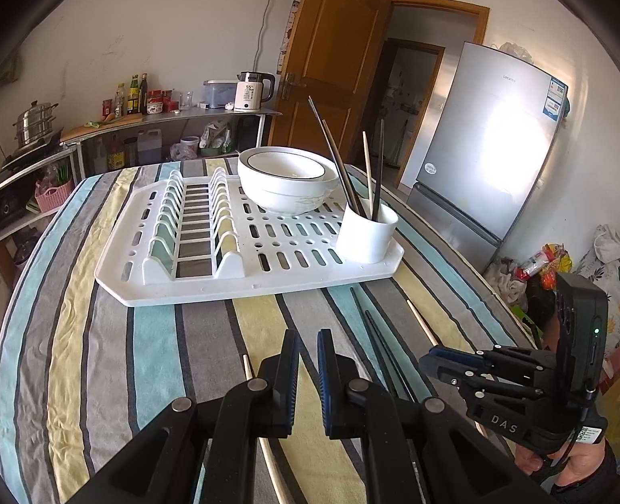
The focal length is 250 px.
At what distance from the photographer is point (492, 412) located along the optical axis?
96mm

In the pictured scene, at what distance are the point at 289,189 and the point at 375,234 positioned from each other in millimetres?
120

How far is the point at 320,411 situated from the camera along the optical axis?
0.164 meters

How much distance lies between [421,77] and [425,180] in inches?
112.56

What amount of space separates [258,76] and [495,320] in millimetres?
1418

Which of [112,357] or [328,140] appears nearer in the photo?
[112,357]

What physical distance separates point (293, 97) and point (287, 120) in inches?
6.46

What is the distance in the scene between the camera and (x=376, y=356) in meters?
0.214

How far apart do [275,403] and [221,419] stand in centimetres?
2.0

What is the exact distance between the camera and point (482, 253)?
0.855 m

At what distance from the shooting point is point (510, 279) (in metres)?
0.912

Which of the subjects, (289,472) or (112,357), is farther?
(112,357)

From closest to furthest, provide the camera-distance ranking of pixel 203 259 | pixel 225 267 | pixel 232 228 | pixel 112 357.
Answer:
pixel 112 357
pixel 225 267
pixel 203 259
pixel 232 228

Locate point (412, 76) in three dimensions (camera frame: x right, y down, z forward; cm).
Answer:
(147.2, -259.8, 269.7)

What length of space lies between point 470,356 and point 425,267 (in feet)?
0.693

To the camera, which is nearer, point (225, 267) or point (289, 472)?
point (289, 472)

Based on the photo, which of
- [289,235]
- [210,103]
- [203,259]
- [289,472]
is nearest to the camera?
[289,472]

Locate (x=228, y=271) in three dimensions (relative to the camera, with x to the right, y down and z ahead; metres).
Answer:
(-0.081, 0.019, 0.237)

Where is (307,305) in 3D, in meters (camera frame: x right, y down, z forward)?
(-0.002, 0.055, 0.249)

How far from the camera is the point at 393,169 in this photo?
357.3 centimetres

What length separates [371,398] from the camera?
0.067m

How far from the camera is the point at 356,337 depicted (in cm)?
22.8

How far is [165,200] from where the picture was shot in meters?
0.320
